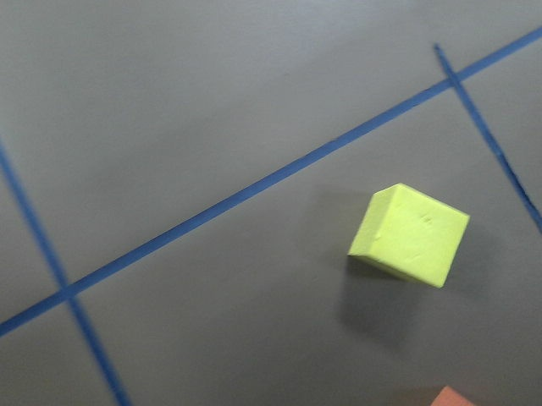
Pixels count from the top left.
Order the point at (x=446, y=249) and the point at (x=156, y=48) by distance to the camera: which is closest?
The point at (x=446, y=249)
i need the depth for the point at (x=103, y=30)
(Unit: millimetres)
Around 360 millimetres
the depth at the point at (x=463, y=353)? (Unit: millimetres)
Around 350 millimetres
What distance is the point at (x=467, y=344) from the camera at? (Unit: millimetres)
Around 351 millimetres
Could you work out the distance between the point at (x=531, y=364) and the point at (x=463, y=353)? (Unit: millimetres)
Around 65 millimetres
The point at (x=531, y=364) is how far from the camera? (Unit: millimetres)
Around 353 millimetres
